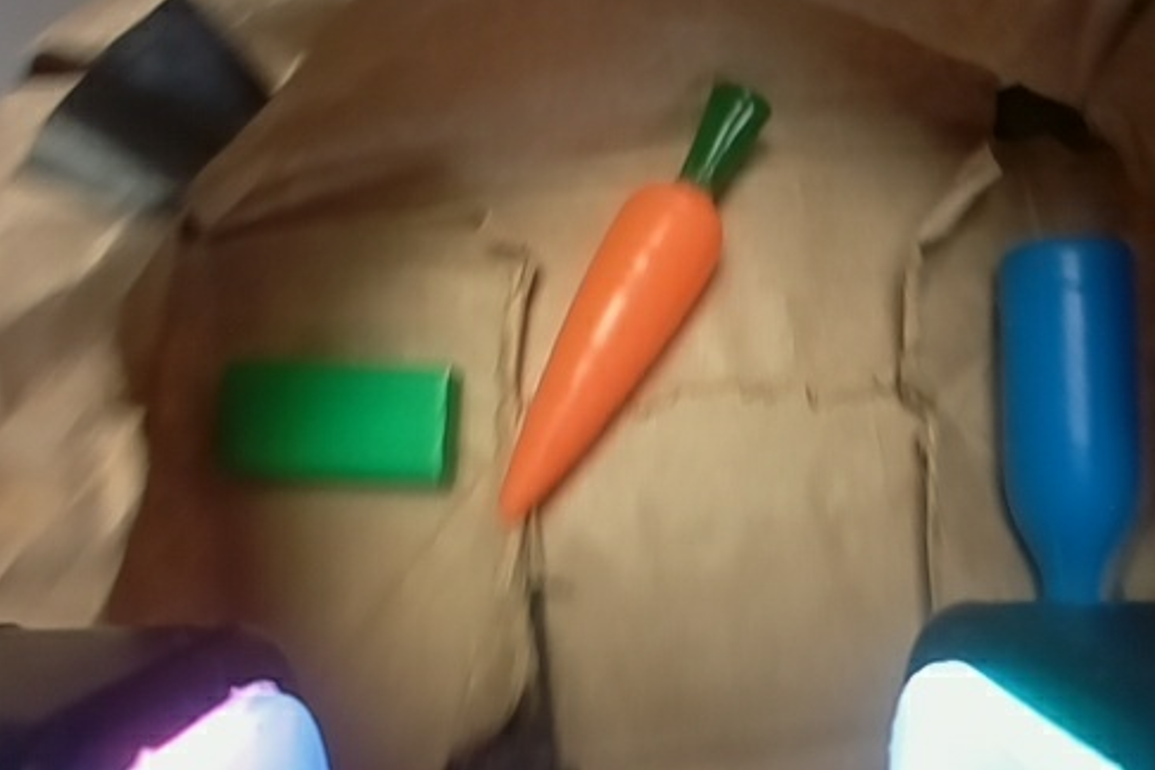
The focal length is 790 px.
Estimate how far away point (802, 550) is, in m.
0.207
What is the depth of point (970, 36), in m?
0.172
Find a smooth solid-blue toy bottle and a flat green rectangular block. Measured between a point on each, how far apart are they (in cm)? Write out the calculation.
Smooth solid-blue toy bottle: pixel (1065, 405), depth ≈ 19.0 cm
Flat green rectangular block: pixel (338, 424), depth ≈ 20.8 cm
Gap across the image ≈ 18.5 cm
Depth gap = 20.8 − 19.0 = 1.8 cm
Straight-line distance = √(gap across the image² + depth gap²) = √(18.5² + 1.8²) = 18.6 cm
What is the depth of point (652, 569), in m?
0.207
